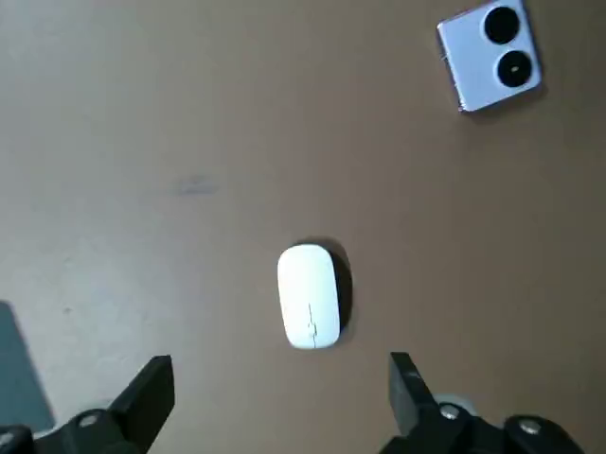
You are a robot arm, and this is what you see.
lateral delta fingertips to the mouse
Right 1.2 cm.
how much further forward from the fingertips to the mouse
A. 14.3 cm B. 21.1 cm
B.
